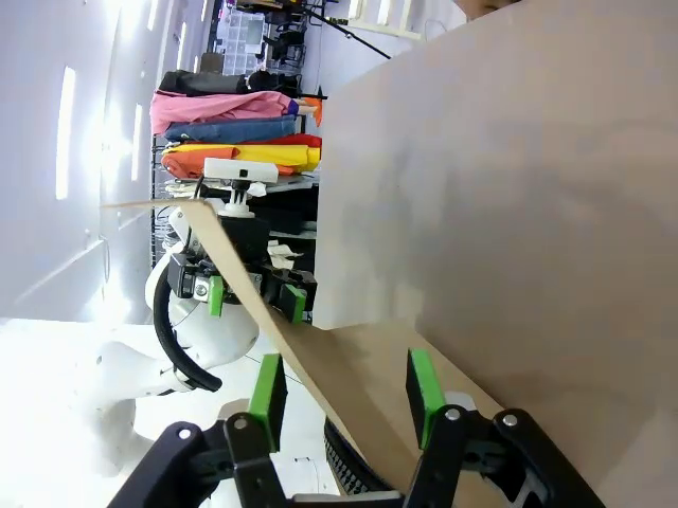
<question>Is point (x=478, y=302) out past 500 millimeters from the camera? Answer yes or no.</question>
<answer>no</answer>
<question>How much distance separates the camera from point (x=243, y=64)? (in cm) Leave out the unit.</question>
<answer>599</answer>
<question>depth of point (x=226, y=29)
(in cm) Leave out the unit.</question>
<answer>568</answer>
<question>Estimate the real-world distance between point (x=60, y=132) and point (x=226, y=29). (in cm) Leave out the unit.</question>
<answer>445</answer>
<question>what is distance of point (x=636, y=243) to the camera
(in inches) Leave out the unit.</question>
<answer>6</answer>
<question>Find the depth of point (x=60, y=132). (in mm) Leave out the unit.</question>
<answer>2416</answer>
